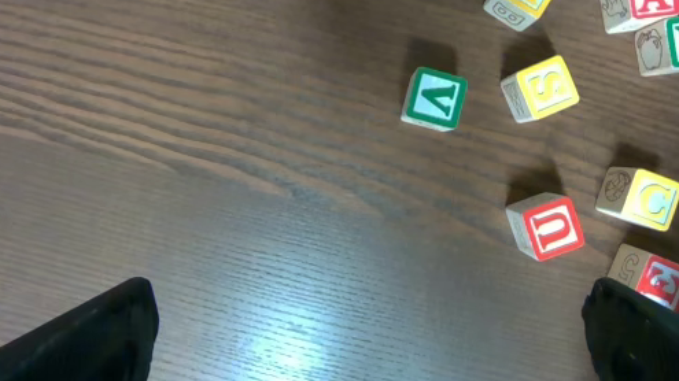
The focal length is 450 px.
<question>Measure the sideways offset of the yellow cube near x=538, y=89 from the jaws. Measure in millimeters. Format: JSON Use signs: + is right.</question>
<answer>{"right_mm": 100}</answer>
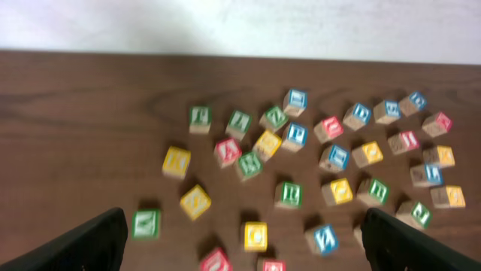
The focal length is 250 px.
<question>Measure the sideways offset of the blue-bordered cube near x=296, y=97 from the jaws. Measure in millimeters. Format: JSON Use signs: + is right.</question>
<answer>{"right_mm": 90}</answer>
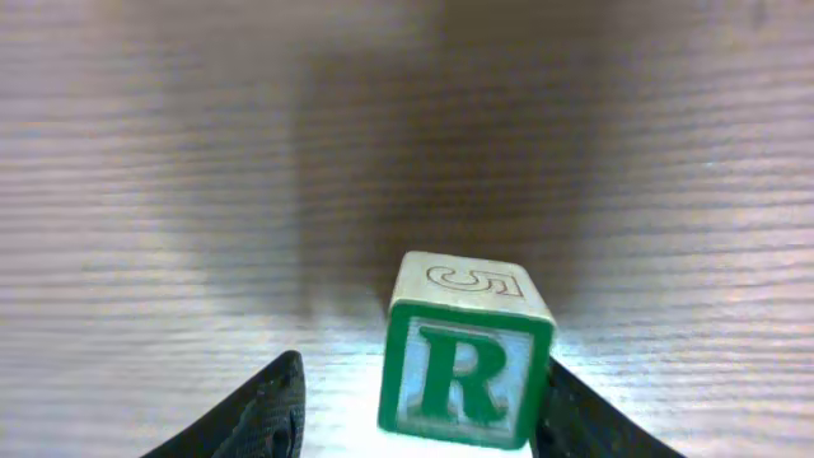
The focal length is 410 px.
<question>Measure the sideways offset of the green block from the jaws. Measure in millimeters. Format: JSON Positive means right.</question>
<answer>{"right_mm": 12}</answer>
